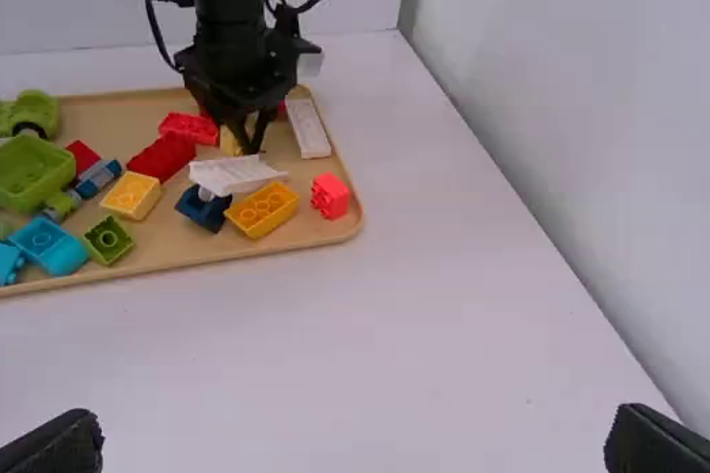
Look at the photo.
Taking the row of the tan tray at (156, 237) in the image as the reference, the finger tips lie below it.
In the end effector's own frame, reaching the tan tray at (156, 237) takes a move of 179 millimeters left, 131 millimeters down and 358 millimeters forward.
